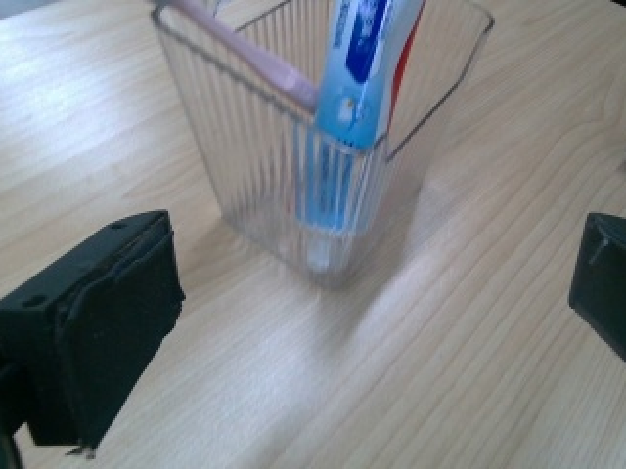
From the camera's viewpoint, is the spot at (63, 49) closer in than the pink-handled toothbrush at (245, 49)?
nope

